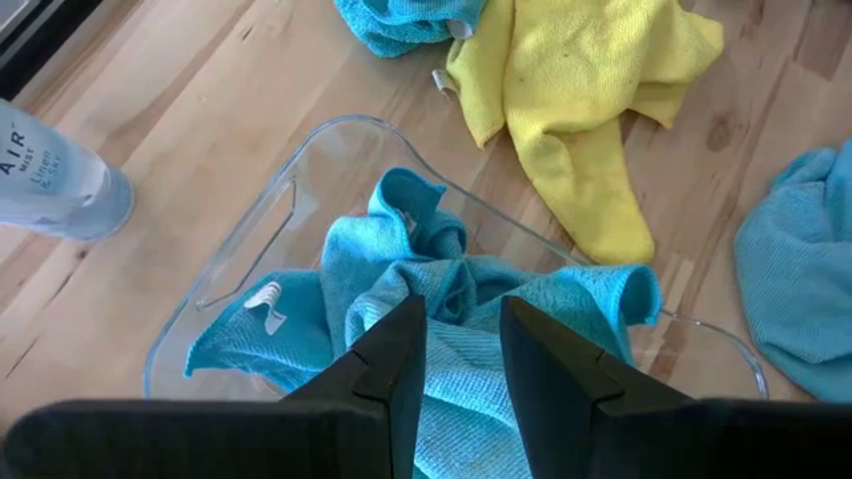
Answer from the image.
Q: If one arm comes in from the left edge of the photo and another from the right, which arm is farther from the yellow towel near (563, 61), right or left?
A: Left
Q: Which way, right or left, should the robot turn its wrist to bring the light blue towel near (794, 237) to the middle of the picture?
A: Right
